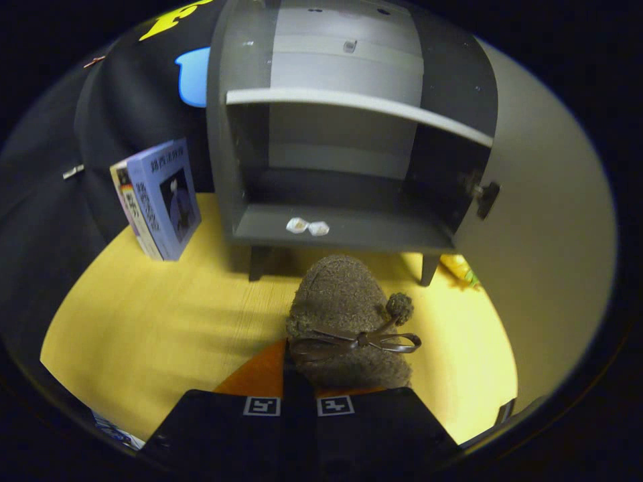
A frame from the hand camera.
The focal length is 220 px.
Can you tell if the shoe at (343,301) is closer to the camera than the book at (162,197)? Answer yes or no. yes
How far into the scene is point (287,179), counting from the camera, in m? 0.430 m
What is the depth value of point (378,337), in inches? 4.1 in
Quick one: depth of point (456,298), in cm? 36.6 cm
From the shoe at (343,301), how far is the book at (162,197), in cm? 36.3 cm
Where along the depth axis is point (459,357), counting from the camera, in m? 0.253 m
